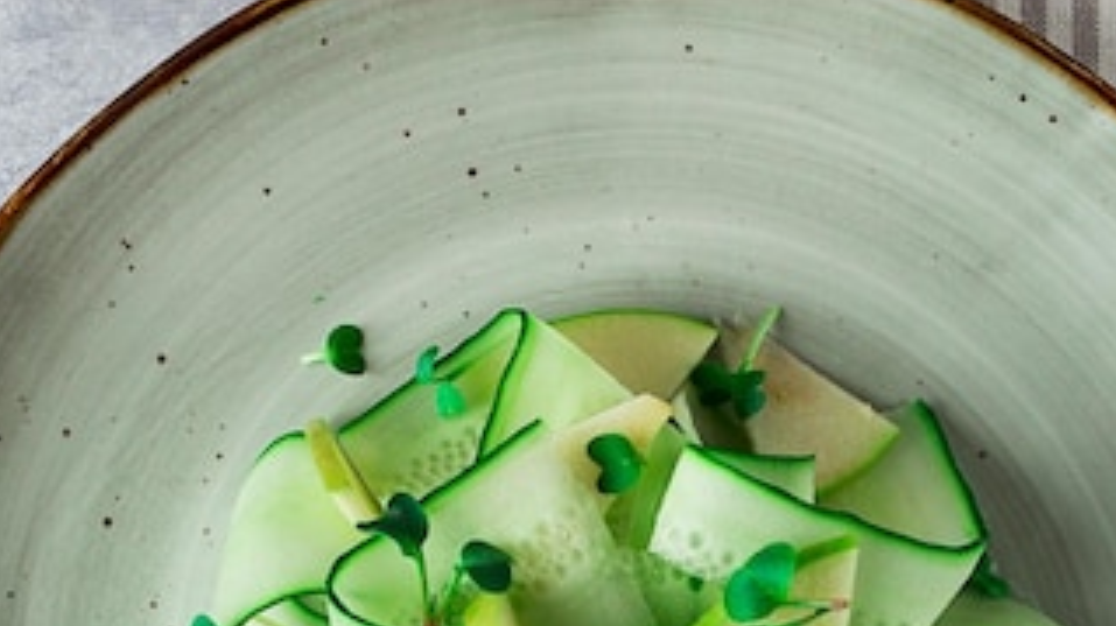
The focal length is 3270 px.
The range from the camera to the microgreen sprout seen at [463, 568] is 53.1 cm.
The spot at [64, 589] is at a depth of 57.8 cm.
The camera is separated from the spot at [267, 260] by 57.3 cm.
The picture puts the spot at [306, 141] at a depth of 56.8 cm.
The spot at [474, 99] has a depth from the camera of 56.7 cm.
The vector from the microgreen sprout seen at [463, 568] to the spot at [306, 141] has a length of 8.8 cm.
